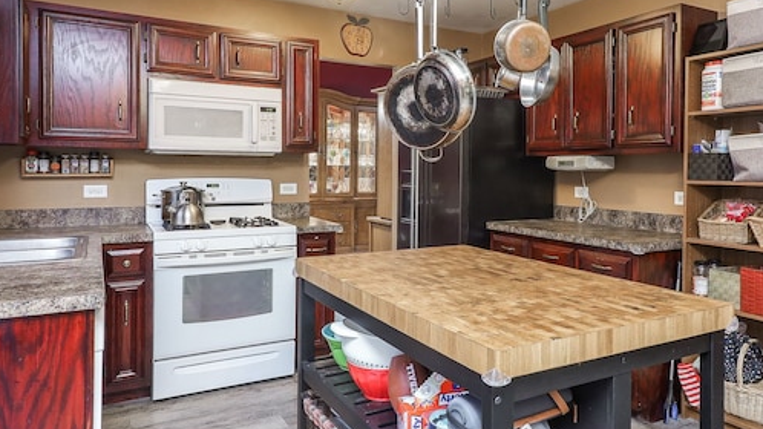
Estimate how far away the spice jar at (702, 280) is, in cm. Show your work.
Opposite edges: (702, 260), (699, 296)
Actual size ≈ 19.2 cm
Apparent size = √((702 - 699)² + (296 - 260)²) = 36 px
Focal length ≈ 560 px
Depth = focal length · actual size / apparent size = 560 · 19.2 / 36 = 298.7 cm
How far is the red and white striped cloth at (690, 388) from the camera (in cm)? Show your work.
Opposite edges: (686, 362), (695, 408)
Actual size ≈ 24.4 cm
Apparent size = √((695 - 686)² + (408 - 362)²) = 47 px
Depth = focal length · actual size / apparent size = 560 · 24.4 / 47 = 290.7 cm
